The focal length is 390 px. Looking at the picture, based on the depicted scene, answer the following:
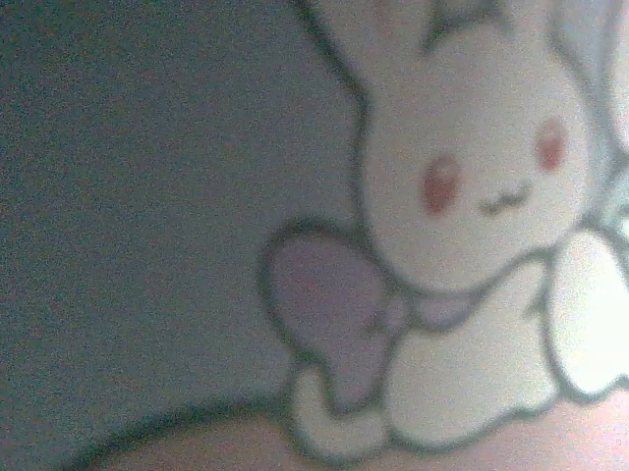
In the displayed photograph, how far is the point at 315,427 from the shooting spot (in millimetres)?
30
